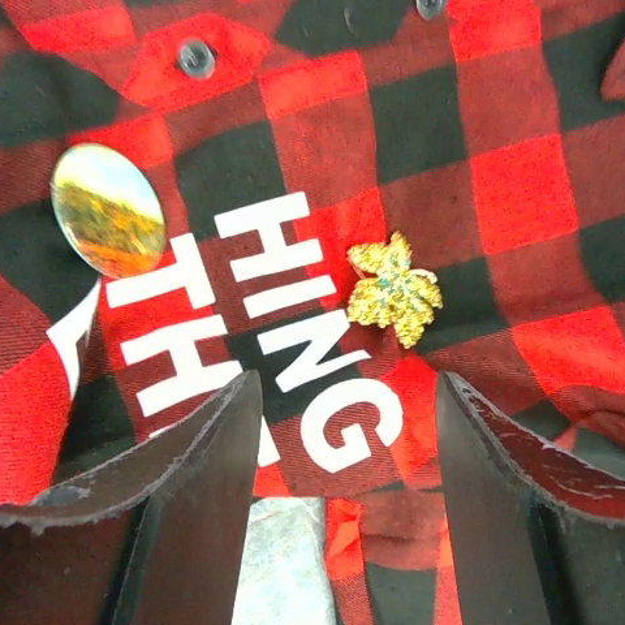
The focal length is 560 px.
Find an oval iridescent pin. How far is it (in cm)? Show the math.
Position in the image: (103, 194)
Edges: (75, 146), (139, 274)
Span in pixels = √((139 - 75)² + (274 - 146)²) = 143 px
Actual span ≈ 4.6 cm
Distance = focal length × actual span / span in pixels = 560 × 4.6 / 143 = 18.0 cm
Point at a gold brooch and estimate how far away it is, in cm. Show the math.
Position in the image: (397, 296)
Edges: (351, 247), (422, 334)
Span in pixels = √((422 - 351)² + (334 - 247)²) = 112 px
Actual span ≈ 4.3 cm
Distance = focal length × actual span / span in pixels = 560 × 4.3 / 112 = 21.5 cm
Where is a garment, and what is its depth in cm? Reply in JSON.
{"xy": [524, 130], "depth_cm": 21.9}
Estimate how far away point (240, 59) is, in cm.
19.6
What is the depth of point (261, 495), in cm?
19.3
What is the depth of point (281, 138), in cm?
20.8
